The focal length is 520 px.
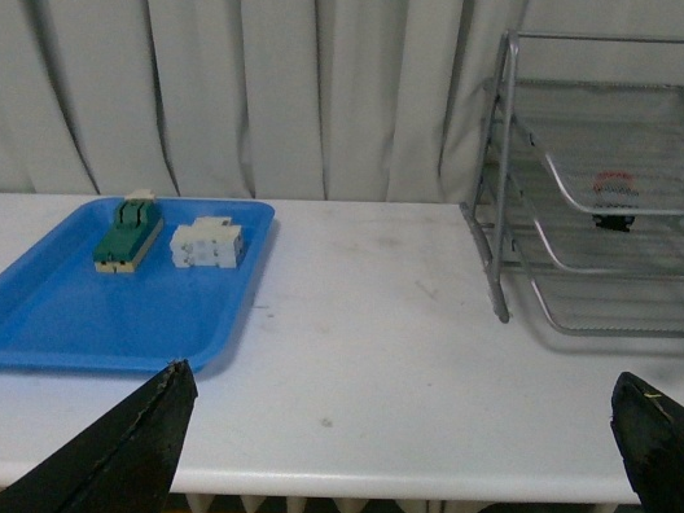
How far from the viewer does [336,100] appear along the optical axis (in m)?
0.673

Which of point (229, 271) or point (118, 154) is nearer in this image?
point (229, 271)

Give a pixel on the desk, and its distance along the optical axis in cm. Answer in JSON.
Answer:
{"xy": [362, 343], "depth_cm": 51.2}

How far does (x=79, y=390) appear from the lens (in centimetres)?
45.3

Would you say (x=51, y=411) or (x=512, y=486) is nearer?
(x=512, y=486)

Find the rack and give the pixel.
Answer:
(524, 253)

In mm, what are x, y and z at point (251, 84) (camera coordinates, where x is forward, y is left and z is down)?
(668, 116, -221)

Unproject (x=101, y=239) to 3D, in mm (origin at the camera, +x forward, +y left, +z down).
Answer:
(618, 287, -21)

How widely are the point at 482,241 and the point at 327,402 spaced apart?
13.04 inches

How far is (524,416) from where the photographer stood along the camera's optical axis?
0.433 metres

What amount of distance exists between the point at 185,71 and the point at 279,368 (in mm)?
411

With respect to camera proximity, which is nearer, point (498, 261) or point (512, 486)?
point (512, 486)

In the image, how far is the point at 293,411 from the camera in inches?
17.20

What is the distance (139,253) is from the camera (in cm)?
61.7

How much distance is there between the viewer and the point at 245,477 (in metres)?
0.381

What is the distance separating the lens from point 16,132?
2.353 feet

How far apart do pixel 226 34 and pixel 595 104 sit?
479 millimetres

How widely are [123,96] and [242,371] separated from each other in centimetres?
42.8

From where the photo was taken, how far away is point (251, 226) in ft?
2.237
